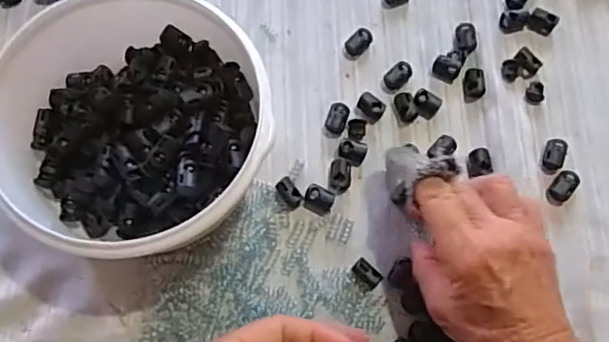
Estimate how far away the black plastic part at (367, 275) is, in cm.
37.2
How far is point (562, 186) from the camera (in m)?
0.38
